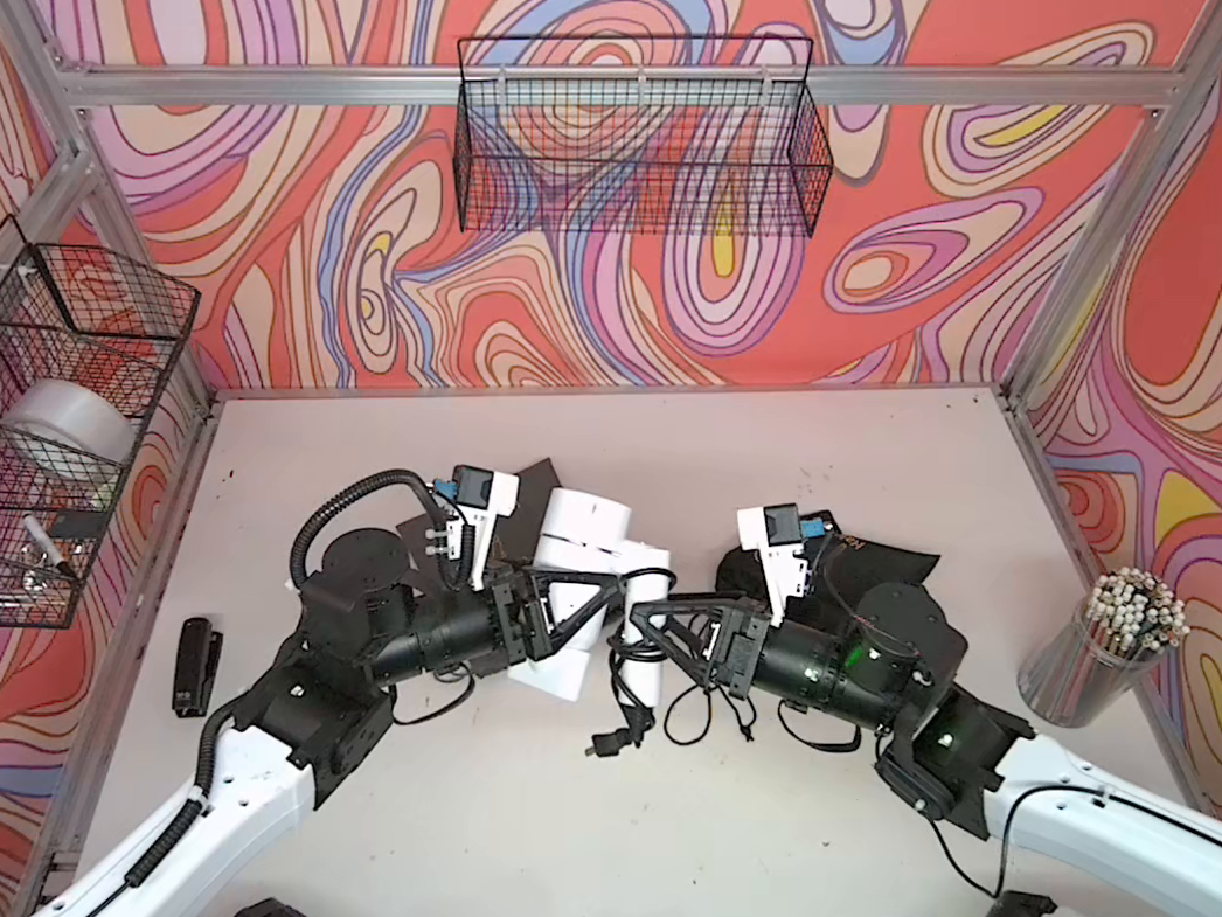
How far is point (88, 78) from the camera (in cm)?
88.6
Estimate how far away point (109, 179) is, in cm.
98.1
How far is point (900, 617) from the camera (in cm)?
56.8
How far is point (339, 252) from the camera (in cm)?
109.8
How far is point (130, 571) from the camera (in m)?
1.085
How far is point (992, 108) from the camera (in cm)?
95.6
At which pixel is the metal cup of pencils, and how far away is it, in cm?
(1127, 618), 78.4 cm
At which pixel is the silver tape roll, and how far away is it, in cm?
(54, 405), 77.1 cm
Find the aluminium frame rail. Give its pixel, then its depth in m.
(81, 84), 0.891 m
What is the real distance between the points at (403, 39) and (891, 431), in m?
0.799
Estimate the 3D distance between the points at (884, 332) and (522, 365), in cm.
51.1
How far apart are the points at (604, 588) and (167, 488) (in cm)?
78.3
